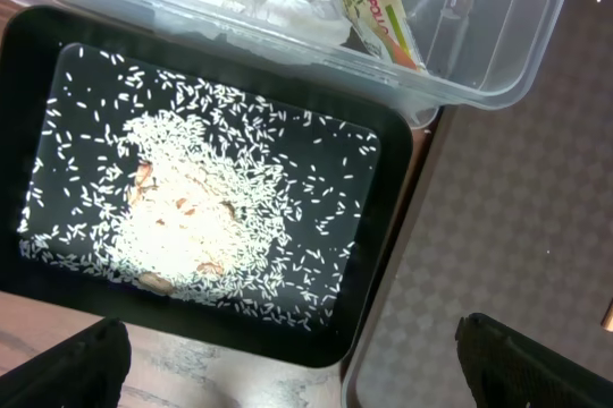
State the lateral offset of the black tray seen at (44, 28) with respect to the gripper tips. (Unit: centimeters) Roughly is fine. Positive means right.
-16
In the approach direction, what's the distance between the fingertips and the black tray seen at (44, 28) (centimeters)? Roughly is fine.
20
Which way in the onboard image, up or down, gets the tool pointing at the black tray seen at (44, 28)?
up
